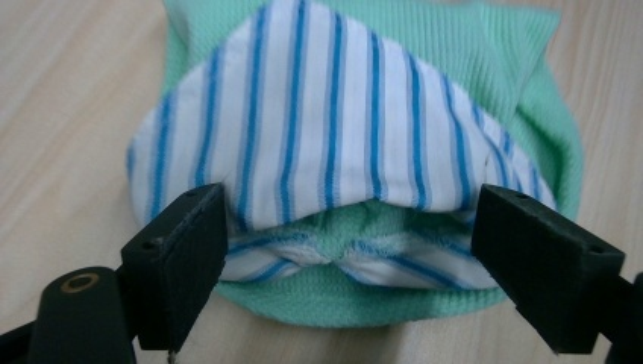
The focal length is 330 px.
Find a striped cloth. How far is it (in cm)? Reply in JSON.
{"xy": [316, 120], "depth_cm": 10.0}
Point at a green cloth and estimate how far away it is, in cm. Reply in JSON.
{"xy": [478, 40], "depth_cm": 13.7}
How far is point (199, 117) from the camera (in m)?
0.103
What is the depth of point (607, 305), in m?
0.063
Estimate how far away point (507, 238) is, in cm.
8.2
